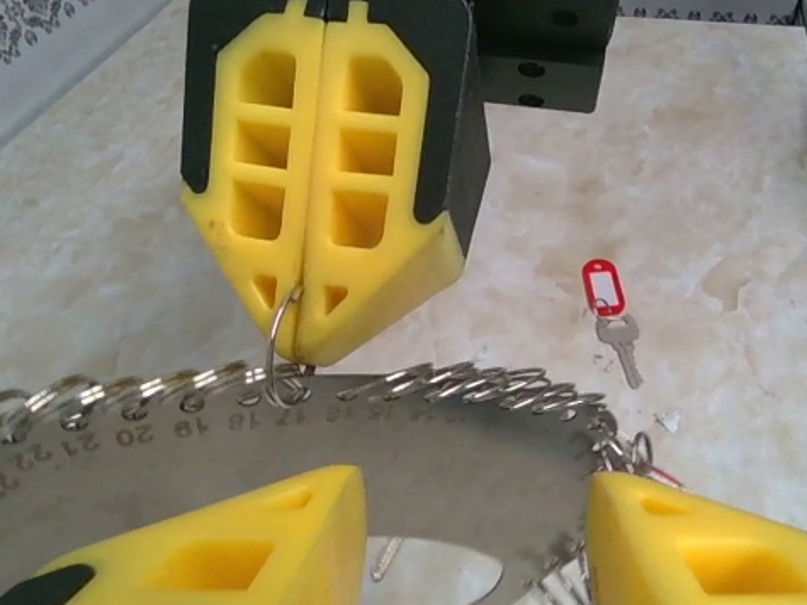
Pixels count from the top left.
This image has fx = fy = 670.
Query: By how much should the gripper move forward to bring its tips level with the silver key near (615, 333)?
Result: 28.1 cm.
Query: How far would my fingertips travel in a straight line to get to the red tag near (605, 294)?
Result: 35.1 cm.
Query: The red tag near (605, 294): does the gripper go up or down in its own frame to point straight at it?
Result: Down.
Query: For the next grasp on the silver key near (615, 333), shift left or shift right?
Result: Right.
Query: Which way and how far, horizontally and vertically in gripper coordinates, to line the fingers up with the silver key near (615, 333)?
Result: Right by 8.6 cm; down by 15.0 cm.
